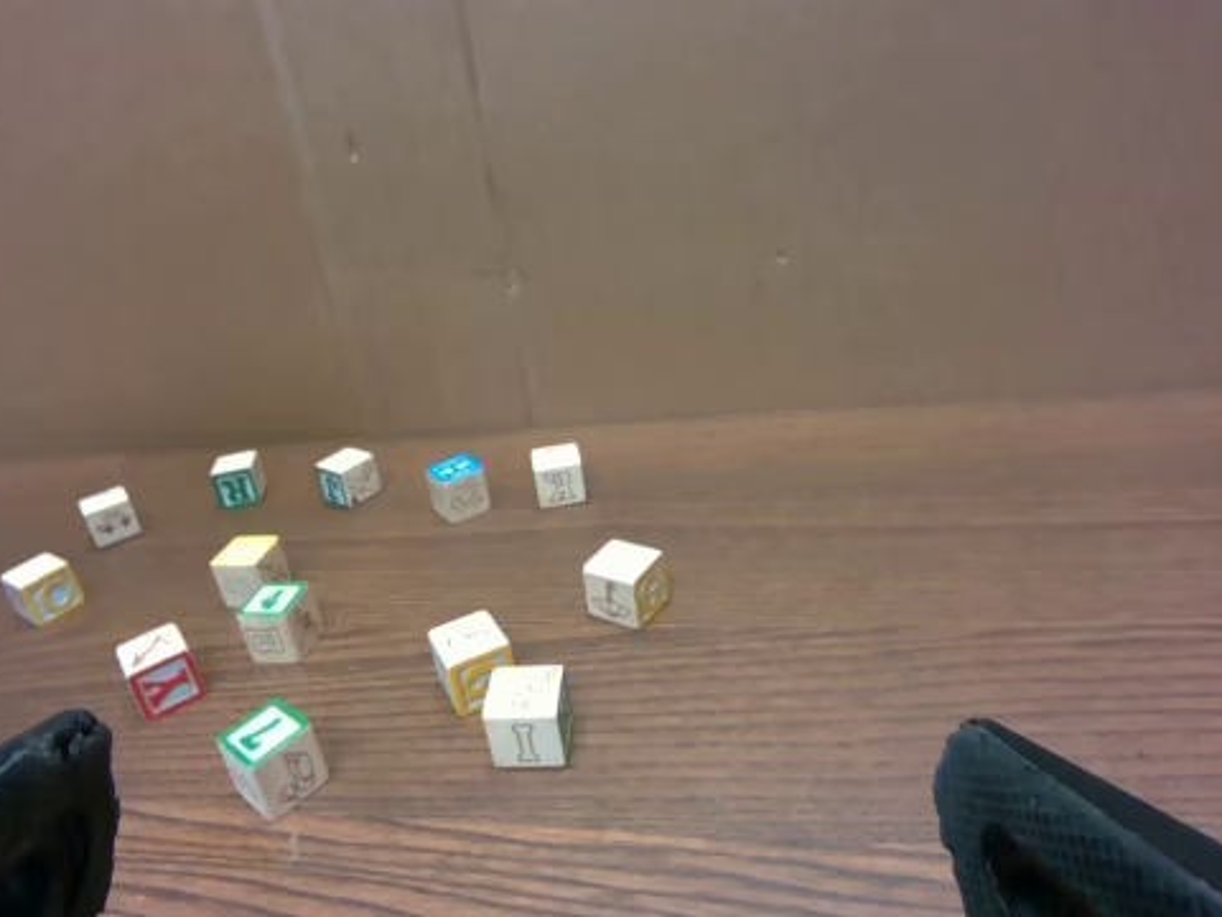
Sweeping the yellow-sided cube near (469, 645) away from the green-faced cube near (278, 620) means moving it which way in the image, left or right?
right
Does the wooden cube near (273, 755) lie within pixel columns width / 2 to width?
no
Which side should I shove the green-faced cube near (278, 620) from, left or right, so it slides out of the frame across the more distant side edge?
left
